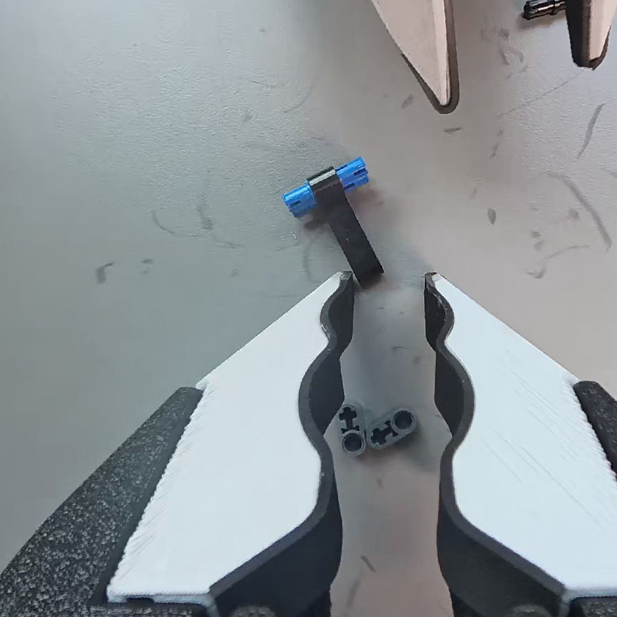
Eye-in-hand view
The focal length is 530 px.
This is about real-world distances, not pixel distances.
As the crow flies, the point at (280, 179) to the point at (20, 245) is 7.9 cm.
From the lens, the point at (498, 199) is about 15.0 cm away.
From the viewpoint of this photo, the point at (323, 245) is 15.8 cm away.
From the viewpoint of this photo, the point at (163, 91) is 16.7 cm away.
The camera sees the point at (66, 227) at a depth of 17.1 cm.
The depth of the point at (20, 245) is 17.3 cm.
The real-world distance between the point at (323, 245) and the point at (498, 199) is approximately 5.3 cm.
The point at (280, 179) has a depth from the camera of 16.1 cm.
